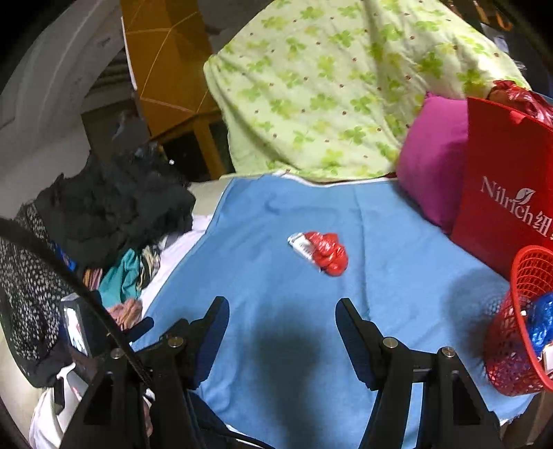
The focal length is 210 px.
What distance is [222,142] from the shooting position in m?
1.07

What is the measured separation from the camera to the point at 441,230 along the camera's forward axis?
41.6 cm

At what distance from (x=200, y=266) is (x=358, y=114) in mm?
925

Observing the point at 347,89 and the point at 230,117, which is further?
the point at 230,117

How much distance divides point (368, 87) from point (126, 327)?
127.8 centimetres

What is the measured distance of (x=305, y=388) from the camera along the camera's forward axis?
0.25 metres

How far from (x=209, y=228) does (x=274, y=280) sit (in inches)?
15.22

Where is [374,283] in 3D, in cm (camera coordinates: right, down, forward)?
(17.3, 7.3, 36.0)

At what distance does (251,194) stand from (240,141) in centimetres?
51.4

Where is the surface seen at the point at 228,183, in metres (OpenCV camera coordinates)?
(-0.237, -0.276, 0.924)

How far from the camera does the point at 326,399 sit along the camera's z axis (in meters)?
0.23

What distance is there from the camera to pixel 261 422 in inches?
8.75

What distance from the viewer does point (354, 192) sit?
0.69 m

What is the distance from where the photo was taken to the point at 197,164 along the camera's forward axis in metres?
1.06

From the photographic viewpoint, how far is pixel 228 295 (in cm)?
44.7

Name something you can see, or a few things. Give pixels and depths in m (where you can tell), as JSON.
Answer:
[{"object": "packet", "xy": [300, 244], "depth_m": 0.487}, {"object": "green floral pillow", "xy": [328, 86], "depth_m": 0.787}, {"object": "red mesh basket", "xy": [518, 321]}, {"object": "wrapper", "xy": [328, 254], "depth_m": 0.387}, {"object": "red paper bag", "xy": [505, 193]}, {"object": "magenta cushion", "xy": [432, 159], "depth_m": 0.396}]

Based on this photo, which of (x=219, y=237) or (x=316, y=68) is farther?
(x=316, y=68)

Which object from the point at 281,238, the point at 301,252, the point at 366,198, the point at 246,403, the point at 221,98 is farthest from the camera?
the point at 221,98
